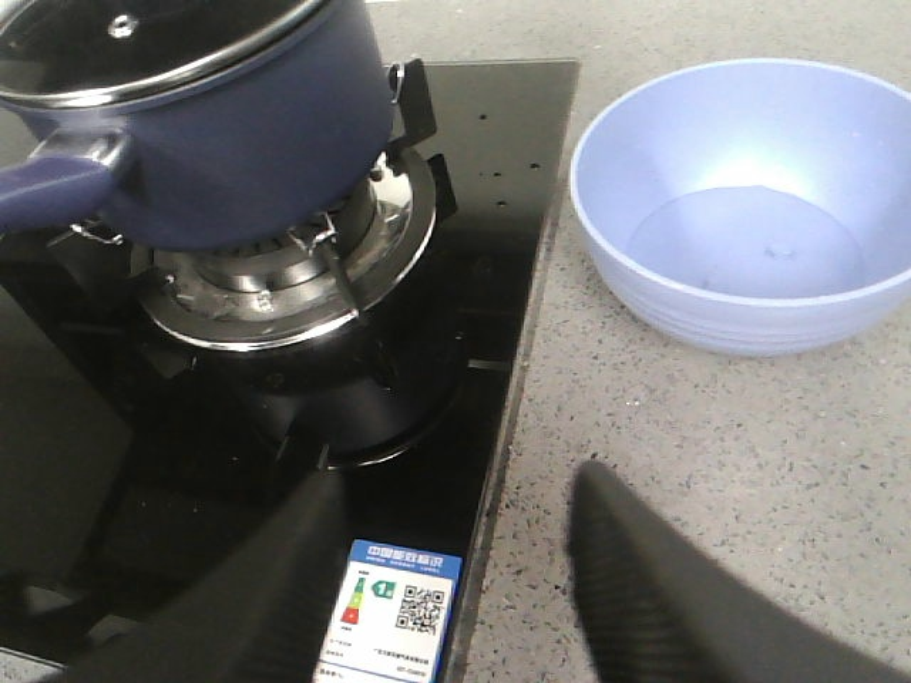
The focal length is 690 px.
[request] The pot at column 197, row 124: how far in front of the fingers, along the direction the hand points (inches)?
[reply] About 7.0 in
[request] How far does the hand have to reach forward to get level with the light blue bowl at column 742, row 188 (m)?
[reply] About 0.251 m
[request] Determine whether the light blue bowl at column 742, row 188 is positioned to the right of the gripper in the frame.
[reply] Yes
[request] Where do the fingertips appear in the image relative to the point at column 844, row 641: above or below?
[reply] Above
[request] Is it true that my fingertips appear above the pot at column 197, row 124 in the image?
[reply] No
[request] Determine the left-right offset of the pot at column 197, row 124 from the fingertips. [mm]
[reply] 98 mm to the left
